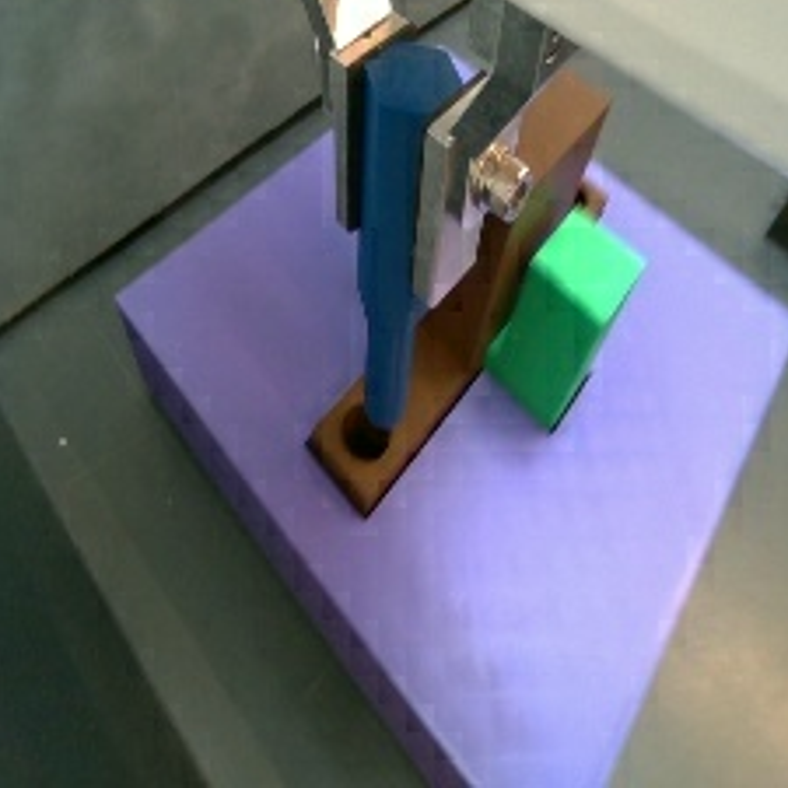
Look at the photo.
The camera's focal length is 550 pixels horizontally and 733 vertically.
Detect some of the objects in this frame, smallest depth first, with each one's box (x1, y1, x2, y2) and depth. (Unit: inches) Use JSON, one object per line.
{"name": "brown bracket", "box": [308, 70, 609, 515], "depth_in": 7.4}
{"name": "green block", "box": [487, 210, 644, 427], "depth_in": 7.4}

